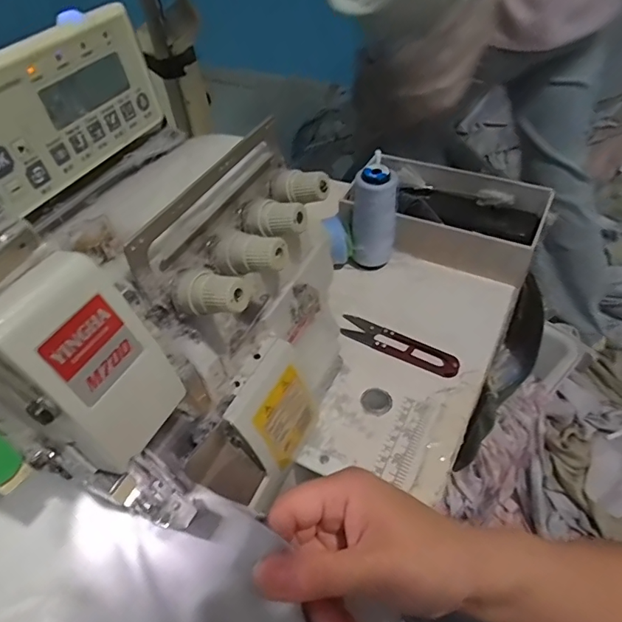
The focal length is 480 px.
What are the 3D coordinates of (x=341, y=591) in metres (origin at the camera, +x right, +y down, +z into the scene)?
(0.015, 0.135, 0.231)

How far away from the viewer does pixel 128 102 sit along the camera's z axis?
29.3 cm

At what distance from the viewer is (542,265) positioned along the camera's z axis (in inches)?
45.27

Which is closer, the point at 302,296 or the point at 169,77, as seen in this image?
the point at 302,296

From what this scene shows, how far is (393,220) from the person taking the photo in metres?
0.504

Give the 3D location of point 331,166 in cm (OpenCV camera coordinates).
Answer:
(7.5, -53.0, 177.0)

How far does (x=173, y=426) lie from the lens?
0.848ft

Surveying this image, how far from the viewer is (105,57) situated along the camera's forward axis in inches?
10.80

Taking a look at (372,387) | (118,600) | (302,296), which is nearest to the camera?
(118,600)

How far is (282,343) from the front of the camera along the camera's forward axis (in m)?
0.330

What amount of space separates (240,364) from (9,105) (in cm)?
18.8

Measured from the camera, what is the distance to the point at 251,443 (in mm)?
300

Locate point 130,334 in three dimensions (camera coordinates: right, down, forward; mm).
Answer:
(-75, 10, 197)

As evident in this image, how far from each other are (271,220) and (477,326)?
285 millimetres

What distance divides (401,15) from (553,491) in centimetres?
99.6

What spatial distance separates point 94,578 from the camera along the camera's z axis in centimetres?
22.8

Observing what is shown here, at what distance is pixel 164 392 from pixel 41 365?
0.061 meters

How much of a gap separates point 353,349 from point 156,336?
10.16 inches

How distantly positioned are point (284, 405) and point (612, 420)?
1.088m

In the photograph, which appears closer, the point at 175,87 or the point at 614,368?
the point at 175,87

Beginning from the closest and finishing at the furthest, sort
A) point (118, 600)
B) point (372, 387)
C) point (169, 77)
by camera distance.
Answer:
point (118, 600) < point (372, 387) < point (169, 77)

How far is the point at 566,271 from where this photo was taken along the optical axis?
3.821ft

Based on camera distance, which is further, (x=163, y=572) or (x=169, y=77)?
(x=169, y=77)
